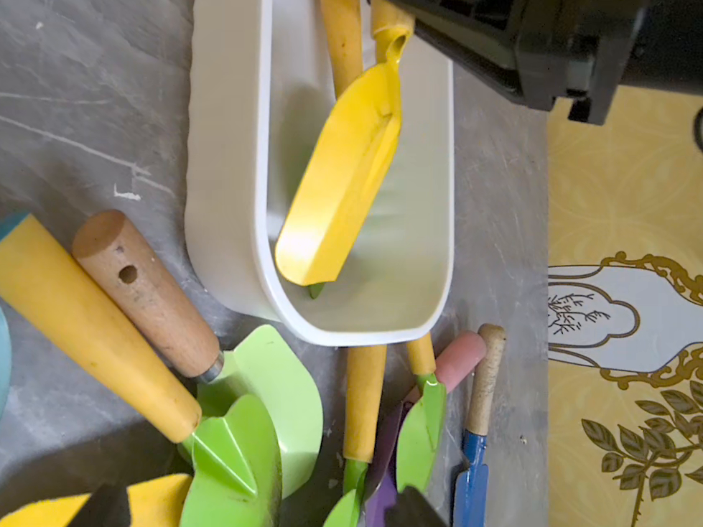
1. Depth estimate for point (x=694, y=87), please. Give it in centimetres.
16.8 centimetres
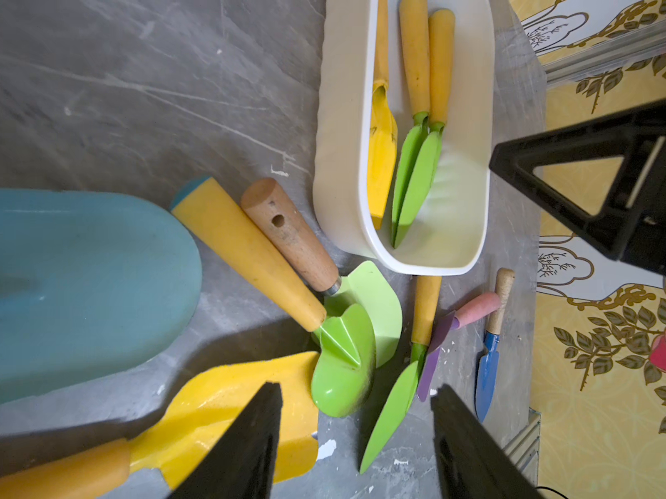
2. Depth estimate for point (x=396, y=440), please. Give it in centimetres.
27.7 centimetres
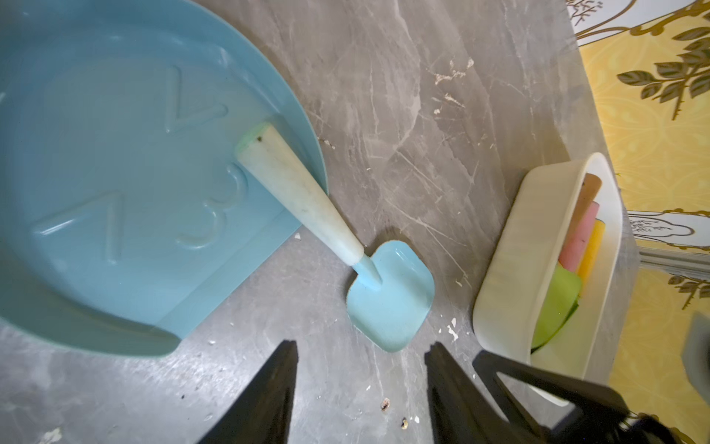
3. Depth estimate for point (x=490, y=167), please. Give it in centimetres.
27.6 centimetres
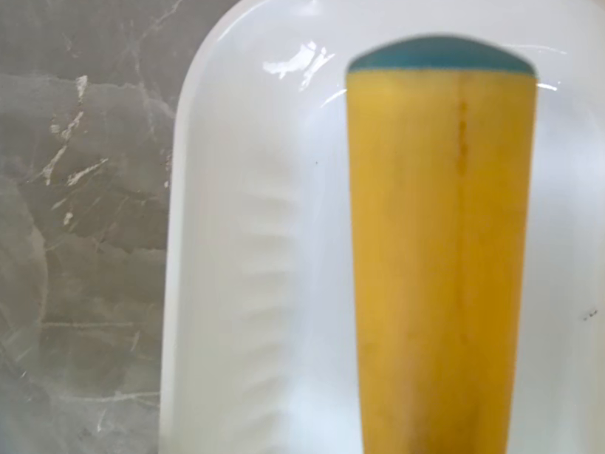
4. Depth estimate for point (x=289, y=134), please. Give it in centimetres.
22.4 centimetres
